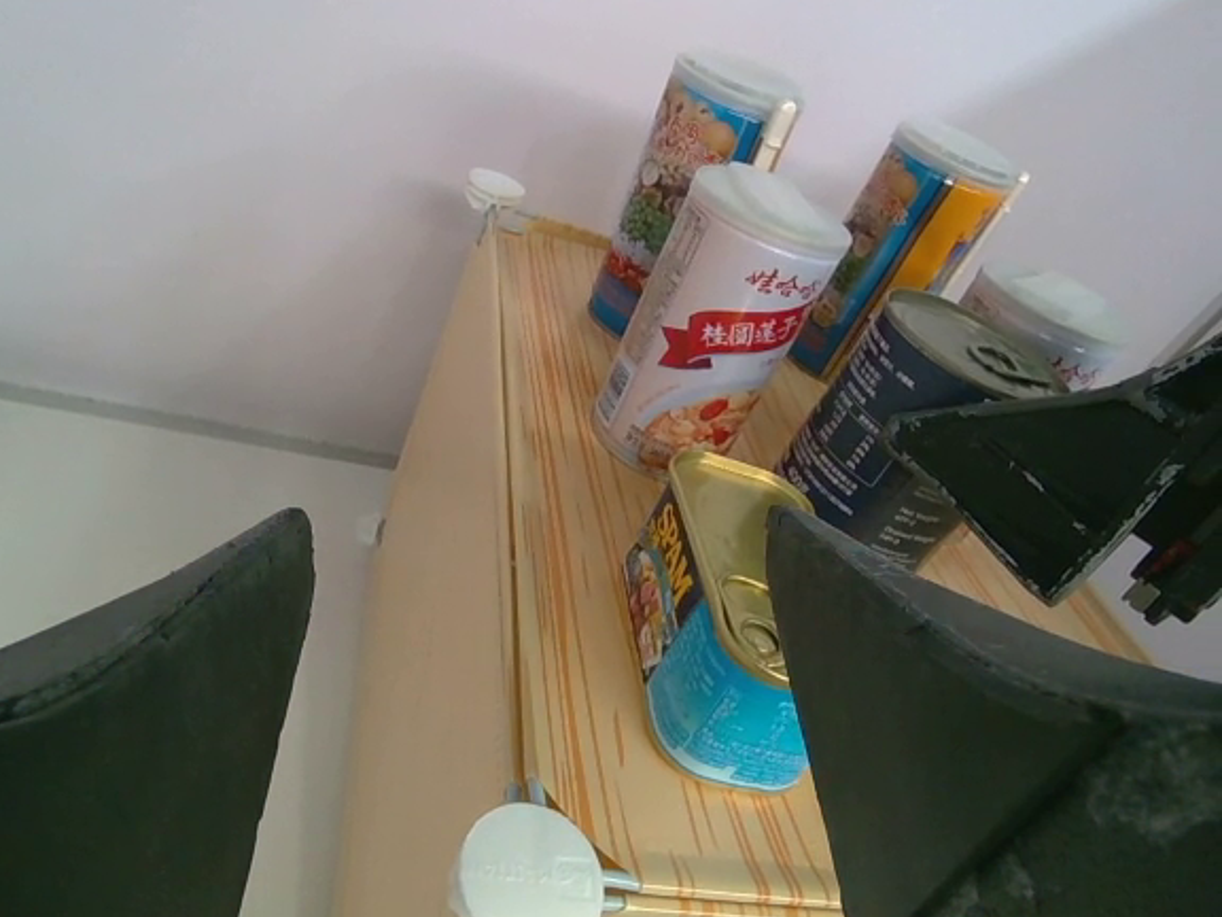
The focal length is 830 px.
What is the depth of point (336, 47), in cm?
54.5
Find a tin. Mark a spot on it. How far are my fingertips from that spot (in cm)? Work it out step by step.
Where the fingertips would meet: at (537, 531), depth ≈ 14.9 cm
Tin: at (705, 637), depth ≈ 22.5 cm
Ahead = object depth - fingertip depth = 22.5 - 14.9 = 7.6 cm
Right of the fingertips ≈ 4.5 cm
Down from the fingertips ≈ 3.9 cm
Total distance = sqrt(ahead^2 + right^2 + down^2) = sqrt(7.6^2 + 4.5^2 + 3.9^2) = 9.7 cm
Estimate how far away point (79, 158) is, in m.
0.57
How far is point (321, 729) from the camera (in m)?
0.54
